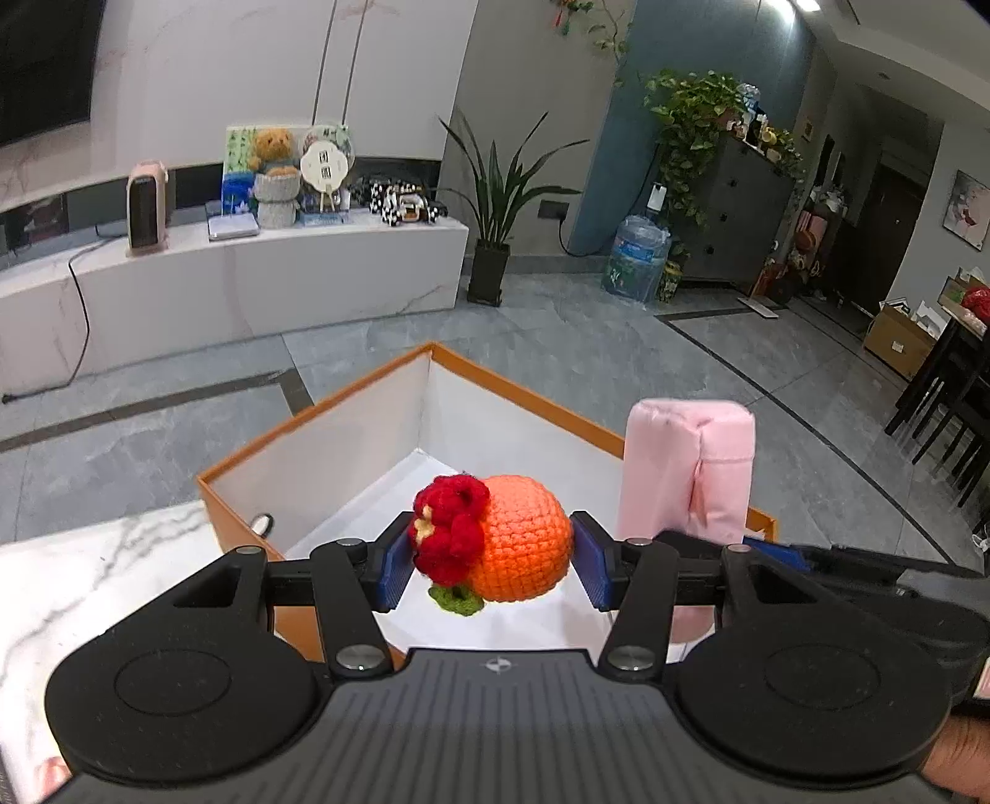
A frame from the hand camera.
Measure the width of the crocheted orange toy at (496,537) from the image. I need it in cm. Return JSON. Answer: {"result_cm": 4.3}
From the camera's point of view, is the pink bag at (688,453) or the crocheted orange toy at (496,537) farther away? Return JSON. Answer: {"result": "pink bag"}
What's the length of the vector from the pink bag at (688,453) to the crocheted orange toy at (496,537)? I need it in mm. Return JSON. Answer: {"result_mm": 85}
